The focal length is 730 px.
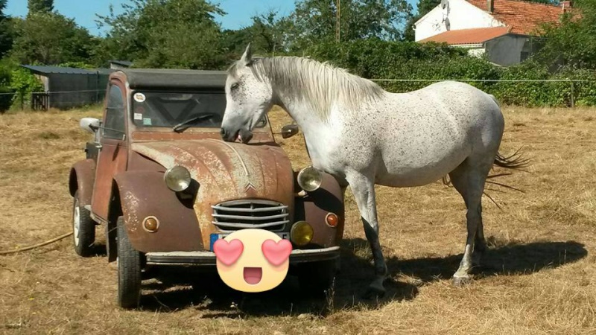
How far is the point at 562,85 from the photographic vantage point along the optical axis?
22188mm

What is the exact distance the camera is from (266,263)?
468 cm

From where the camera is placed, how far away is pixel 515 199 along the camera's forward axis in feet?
31.2

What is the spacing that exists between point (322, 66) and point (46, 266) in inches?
121

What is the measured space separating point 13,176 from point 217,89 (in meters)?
6.91

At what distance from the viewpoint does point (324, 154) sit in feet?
18.3

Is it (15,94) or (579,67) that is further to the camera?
(579,67)

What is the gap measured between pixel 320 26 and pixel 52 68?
1859 cm

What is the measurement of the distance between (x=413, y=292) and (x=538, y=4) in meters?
47.1

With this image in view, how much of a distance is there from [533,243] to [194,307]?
3.85 metres

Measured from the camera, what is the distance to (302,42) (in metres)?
44.3

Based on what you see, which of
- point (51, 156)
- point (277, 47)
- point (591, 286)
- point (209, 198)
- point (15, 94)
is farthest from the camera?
point (277, 47)

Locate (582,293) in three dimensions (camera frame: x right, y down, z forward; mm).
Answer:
(2091, 929, 5355)

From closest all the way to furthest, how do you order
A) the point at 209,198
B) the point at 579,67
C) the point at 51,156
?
the point at 209,198
the point at 51,156
the point at 579,67

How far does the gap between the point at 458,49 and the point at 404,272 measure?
2773cm

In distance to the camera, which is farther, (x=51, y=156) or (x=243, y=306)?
(x=51, y=156)

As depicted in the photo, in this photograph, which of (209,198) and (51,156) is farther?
(51,156)

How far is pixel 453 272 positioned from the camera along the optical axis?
6.43 m

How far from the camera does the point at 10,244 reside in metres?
7.35

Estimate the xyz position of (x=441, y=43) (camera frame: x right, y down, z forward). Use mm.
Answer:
(6414, -5548, 32562)

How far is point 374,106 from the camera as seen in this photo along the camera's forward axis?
18.7ft

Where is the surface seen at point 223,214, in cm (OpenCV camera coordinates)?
(-49, 31, 477)

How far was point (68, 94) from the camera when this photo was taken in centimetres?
2852
